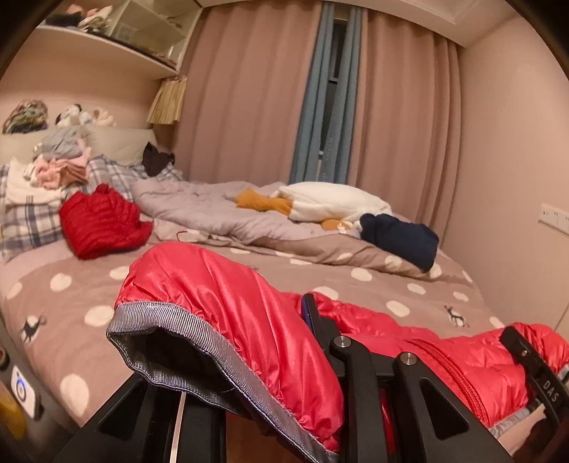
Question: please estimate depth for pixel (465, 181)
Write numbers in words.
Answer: one hundred sixteen centimetres

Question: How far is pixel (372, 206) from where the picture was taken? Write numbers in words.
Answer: ninety-four centimetres

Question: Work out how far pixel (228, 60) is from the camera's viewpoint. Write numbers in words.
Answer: one hundred twenty-five centimetres

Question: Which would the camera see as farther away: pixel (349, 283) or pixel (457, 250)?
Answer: pixel (457, 250)

